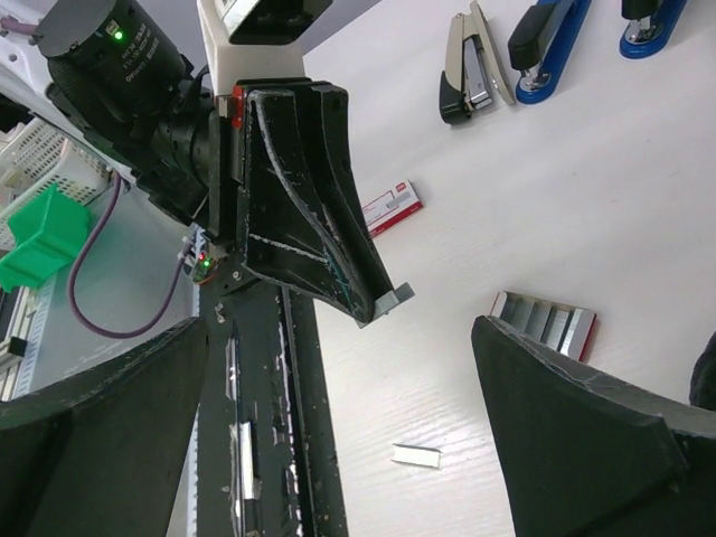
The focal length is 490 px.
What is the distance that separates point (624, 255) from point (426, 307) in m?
0.16

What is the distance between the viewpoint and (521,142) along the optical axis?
17.76 inches

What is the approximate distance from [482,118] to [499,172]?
7.7cm

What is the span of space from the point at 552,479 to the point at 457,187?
39.4 centimetres

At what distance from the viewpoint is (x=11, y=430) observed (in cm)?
6.3

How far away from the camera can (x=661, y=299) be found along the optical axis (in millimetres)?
331

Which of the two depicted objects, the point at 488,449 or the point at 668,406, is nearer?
the point at 668,406

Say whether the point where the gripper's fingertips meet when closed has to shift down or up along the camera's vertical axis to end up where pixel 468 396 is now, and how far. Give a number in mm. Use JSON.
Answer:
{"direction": "down", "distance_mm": 80}

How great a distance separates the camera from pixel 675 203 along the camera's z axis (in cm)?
35.6

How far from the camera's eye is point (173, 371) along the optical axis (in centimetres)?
11.8

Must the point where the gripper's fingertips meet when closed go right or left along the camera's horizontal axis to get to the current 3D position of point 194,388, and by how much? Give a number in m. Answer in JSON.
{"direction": "left", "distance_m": 0.040}

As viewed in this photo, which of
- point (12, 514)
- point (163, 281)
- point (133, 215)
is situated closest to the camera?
point (12, 514)

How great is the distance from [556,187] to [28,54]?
42.2 cm

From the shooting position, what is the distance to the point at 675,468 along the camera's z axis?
6.0cm

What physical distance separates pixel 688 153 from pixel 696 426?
379 mm

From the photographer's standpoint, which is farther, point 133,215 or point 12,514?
point 133,215

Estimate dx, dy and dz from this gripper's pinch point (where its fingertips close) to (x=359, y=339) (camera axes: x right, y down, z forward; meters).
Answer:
(0.007, 0.048, 0.295)

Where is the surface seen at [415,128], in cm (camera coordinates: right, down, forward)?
(6.3, -15.5, 53.4)

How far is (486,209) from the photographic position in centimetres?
43.8

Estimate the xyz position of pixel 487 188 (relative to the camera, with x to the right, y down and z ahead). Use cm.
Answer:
(11.8, -7.3, 44.7)

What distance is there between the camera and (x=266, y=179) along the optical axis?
249 mm

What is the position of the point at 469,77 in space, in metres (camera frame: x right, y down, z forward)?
(0.113, -0.193, 0.492)

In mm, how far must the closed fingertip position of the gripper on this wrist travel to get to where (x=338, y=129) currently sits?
145

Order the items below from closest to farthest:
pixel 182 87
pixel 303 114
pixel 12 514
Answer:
pixel 12 514, pixel 303 114, pixel 182 87

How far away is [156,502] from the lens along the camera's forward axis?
0.11 metres

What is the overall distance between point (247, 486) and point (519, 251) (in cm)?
31.3
